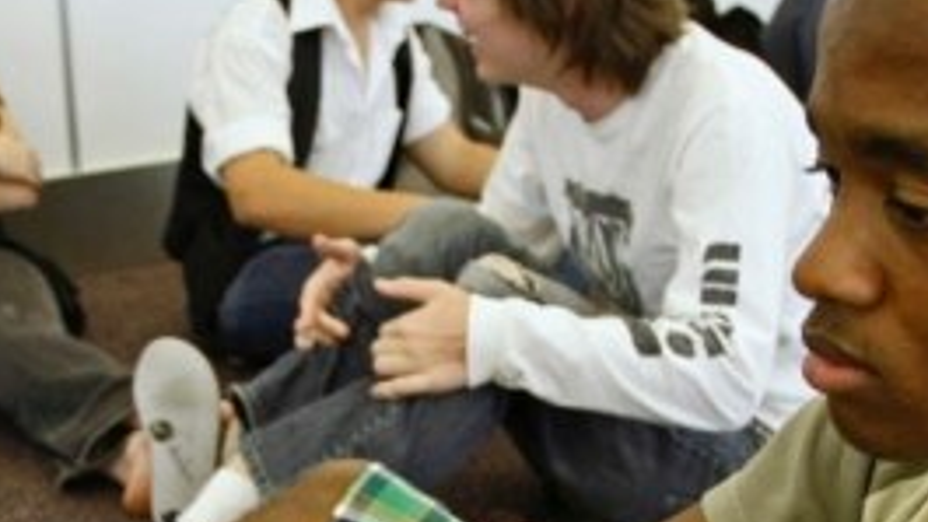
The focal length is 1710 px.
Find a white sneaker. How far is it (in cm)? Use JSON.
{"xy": [176, 422], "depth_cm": 196.6}
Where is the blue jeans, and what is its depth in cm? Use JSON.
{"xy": [460, 422], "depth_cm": 176.3}
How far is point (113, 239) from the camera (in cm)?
300.8
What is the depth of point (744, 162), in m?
1.622
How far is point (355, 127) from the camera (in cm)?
253.7
